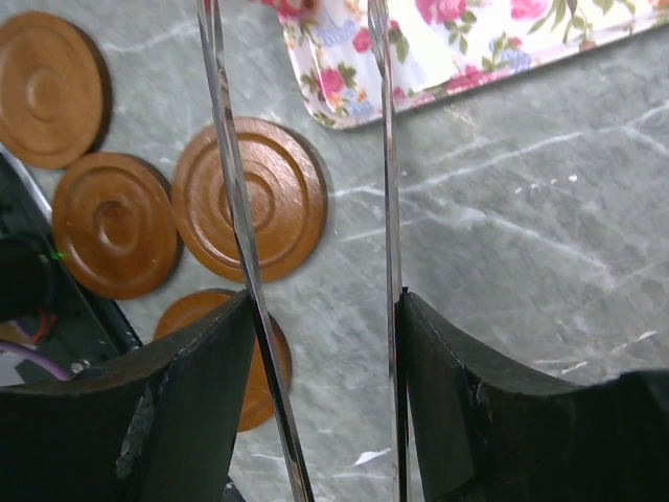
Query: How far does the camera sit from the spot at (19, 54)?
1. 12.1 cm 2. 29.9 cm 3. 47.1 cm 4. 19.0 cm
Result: 2
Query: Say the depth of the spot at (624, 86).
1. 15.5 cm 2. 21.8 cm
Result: 2
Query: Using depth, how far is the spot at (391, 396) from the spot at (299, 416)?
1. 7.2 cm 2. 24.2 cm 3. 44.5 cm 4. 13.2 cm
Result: 1
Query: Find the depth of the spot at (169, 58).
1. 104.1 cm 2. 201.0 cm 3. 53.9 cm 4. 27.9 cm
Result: 4
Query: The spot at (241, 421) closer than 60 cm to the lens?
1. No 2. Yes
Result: 2
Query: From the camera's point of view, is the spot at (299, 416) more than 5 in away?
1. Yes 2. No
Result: 1
